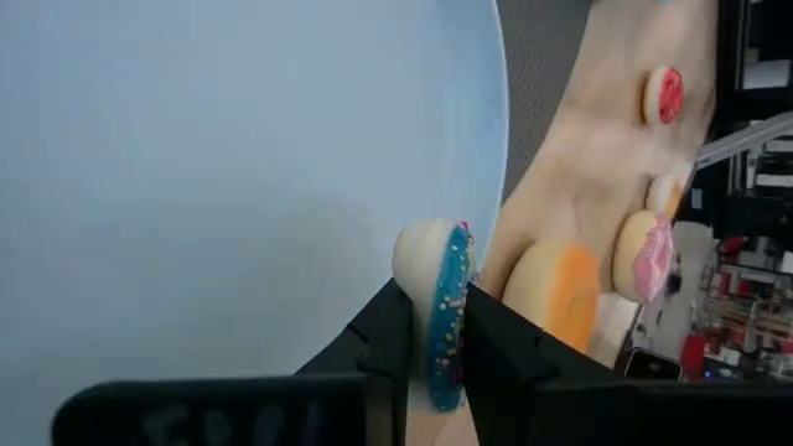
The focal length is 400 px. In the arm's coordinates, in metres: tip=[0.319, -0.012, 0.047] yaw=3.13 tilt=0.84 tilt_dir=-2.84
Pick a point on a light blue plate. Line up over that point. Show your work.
Light blue plate: pixel (224, 162)
Where the gripper would land: (355, 275)
Offset right in the image ≈ -0.040 m
Offset up in the image ≈ 0.037 m
Image right, in the arm's axes = (cos(yaw), sin(yaw)) = (cos(3.13), sin(3.13)) = (-1.000, 0.012)
Image up, in the arm's axes = (-sin(yaw), cos(yaw)) = (-0.012, -1.000)
Move = offset right × image right + offset up × image up = -0.040 × (-1.000, 0.012) + 0.037 × (-0.012, -1.000) = (0.040, -0.037) m
Target = tip + move = (0.319, -0.012) + (0.040, -0.037) = (0.359, -0.049) m
Length of the move = √(0.040² + (-0.037)²) = 0.054 m
Lined up to begin with (within 0.02 m)? 0.054 ≥ 0.02, so no
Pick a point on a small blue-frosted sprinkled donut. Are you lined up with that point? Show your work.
Small blue-frosted sprinkled donut: pixel (436, 253)
Where the gripper would land: (355, 275)
Offset right in the image ≈ -0.017 m (as if seen from straight overhead; perspective puts the point's pixel right of the landing spot)
Offset up in the image ≈ 0.016 m
Image right, in the arm's axes = (cos(yaw), sin(yaw)) = (cos(3.13), sin(3.13)) = (-1.000, 0.012)
Image up, in the arm's axes = (-sin(yaw), cos(yaw)) = (-0.012, -1.000)
Move = offset right × image right + offset up × image up = -0.017 × (-1.000, 0.012) + 0.016 × (-0.012, -1.000) = (0.017, -0.016) m
Target = tip + move = (0.319, -0.012) + (0.017, -0.016) = (0.336, -0.028) m
Length of the move = √(0.017² + (-0.016)²) = 0.023 m
Lined up (within 0.02 m)? 0.023 ≥ 0.02, so no
